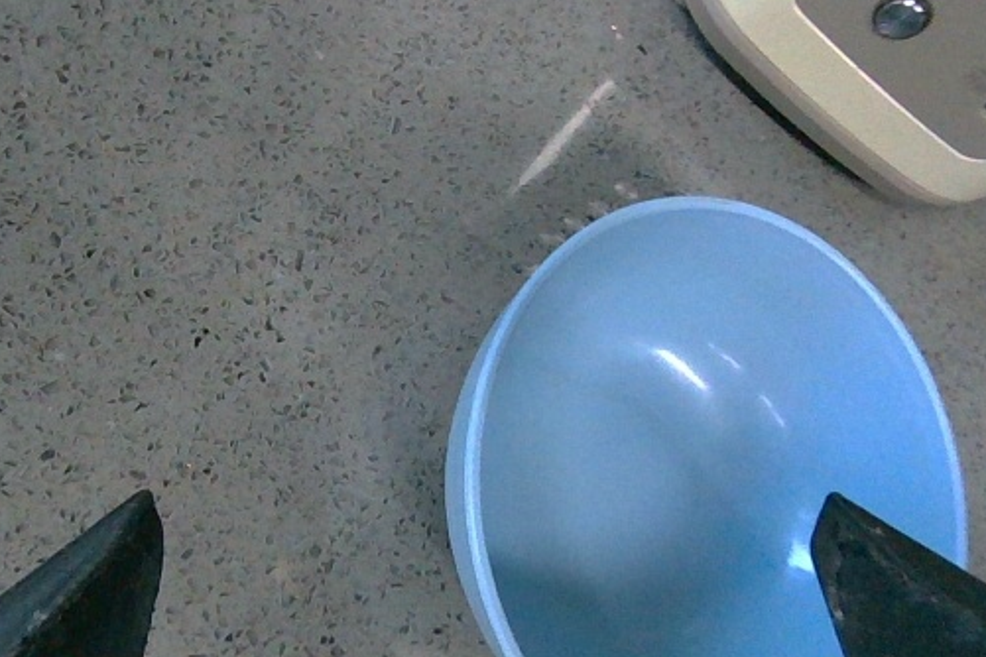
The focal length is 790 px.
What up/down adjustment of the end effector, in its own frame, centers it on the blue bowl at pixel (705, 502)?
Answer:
7.2cm down.
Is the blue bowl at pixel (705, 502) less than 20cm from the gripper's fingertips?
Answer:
Yes.
